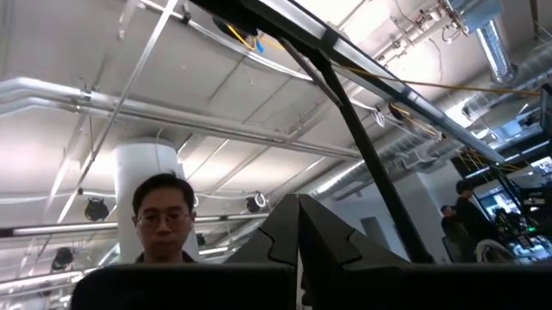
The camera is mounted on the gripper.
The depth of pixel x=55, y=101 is 7 feet.
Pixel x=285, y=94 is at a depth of 11 feet.
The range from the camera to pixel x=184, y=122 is 10 feet.
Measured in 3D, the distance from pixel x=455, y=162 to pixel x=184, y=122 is 16 feet.
